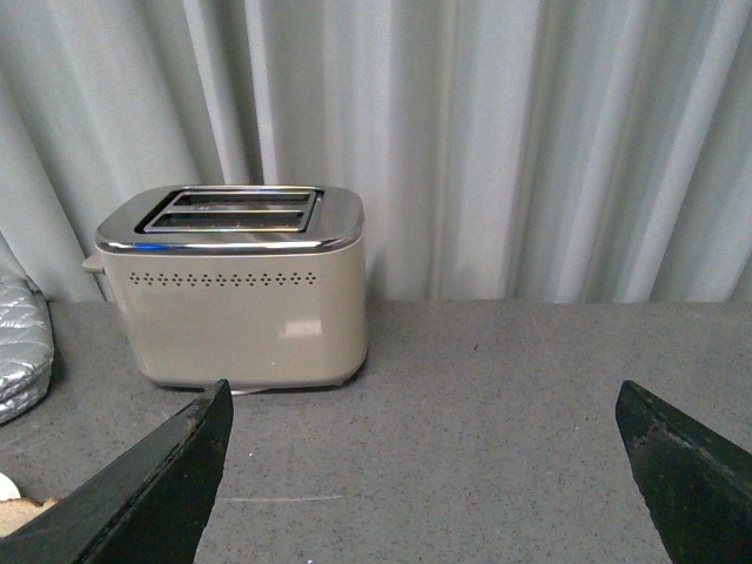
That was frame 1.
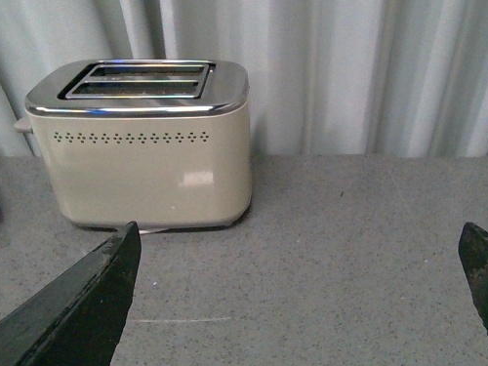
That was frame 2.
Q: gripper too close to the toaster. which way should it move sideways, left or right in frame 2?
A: right
